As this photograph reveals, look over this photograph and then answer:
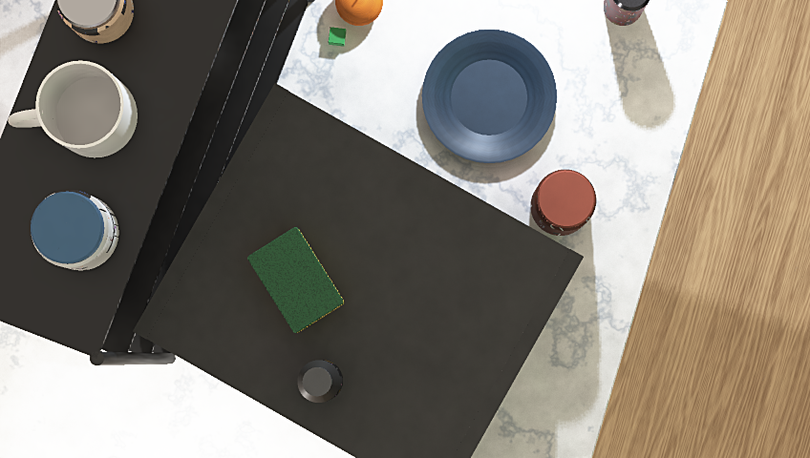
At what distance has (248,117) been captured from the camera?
2923 mm

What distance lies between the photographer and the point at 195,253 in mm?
2400

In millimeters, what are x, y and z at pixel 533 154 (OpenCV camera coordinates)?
(171, -100, 2923)

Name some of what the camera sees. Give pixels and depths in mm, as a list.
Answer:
- plate (489,95): 2925 mm
- jar (74,230): 2180 mm

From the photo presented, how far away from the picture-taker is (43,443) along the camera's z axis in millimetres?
2908

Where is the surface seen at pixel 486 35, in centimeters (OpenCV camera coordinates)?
(10.9, -25.7, 291.5)

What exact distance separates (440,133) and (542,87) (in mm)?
148

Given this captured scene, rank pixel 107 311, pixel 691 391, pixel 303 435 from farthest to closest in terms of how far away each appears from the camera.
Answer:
pixel 691 391, pixel 303 435, pixel 107 311

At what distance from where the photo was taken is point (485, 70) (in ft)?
9.60

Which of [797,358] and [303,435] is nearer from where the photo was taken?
[303,435]

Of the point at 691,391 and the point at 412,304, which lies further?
the point at 691,391

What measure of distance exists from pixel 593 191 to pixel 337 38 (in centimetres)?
40.8

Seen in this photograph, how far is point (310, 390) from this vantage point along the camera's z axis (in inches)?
89.39

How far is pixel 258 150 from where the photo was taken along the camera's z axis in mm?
2406

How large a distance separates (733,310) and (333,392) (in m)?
1.47

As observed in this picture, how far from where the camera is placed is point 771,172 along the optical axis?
143.36 inches

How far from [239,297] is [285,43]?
622 mm

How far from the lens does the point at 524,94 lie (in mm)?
2924
